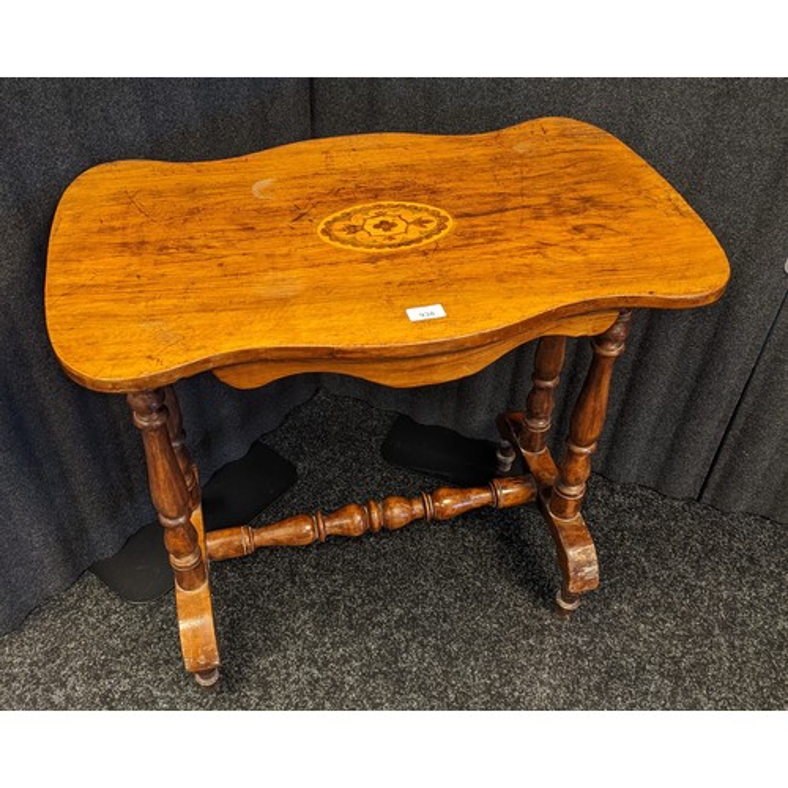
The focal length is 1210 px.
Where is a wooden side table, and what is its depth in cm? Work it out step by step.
Location: (367, 303)
Endpoints: (55, 345), (722, 260)
Apparent span = √((722 - 55)² + (345 - 260)²) = 672 px
True span ≈ 87.8 cm
Distance = focal length × true span / apparent span = 1210 × 87.8 / 672 = 158.1 cm
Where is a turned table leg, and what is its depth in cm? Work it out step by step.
Location: (579, 470)
Endpoints: (563, 612), (620, 312)
Apparent span = √((620 - 563)² + (612 - 312)²) = 305 px
True span ≈ 47.0 cm
Distance = focal length × true span / apparent span = 1210 × 47.0 / 305 = 186.5 cm
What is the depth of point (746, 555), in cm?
207.3
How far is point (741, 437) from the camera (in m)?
2.059
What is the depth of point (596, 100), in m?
1.866
